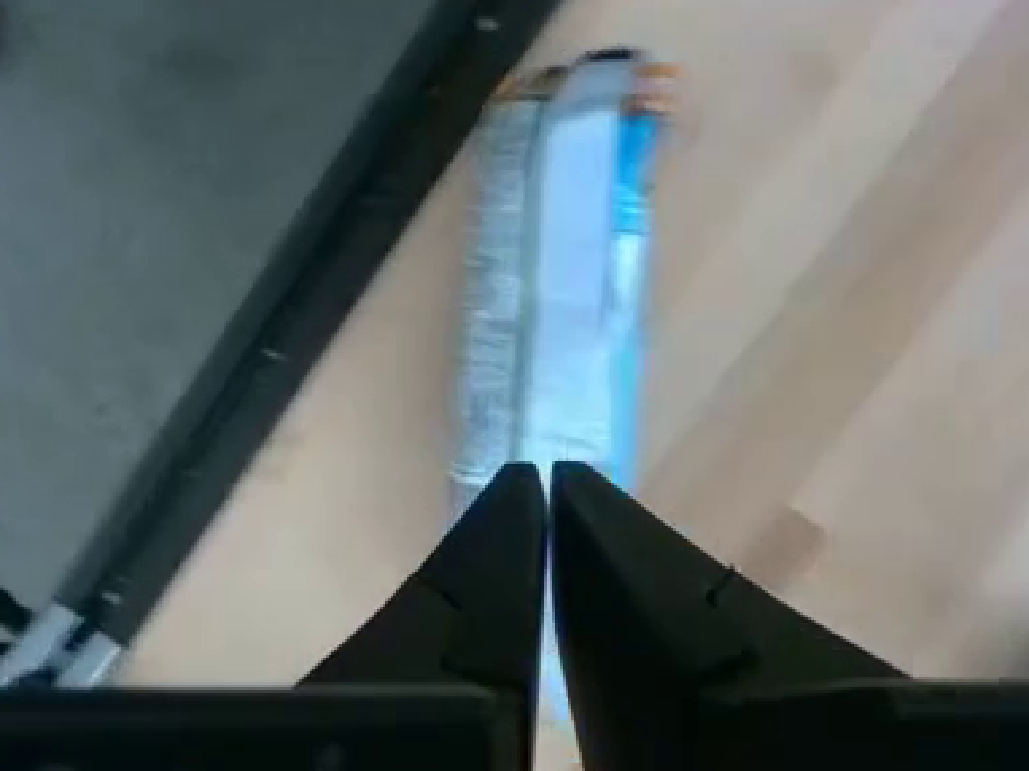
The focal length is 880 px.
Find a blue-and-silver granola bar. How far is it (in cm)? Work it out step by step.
Location: (561, 260)
Endpoints: (465, 275), (648, 289)
Apparent size = sqrt((648 - 465)**2 + (289 - 275)**2) = 184 px
True size ~ 3.4 cm
Distance = focal length * true size / apparent size = 880 * 3.4 / 184 = 16.3 cm
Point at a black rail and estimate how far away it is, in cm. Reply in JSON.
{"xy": [335, 243], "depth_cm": 18.0}
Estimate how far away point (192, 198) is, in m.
1.02
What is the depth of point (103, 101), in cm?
101.4
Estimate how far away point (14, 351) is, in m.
1.05
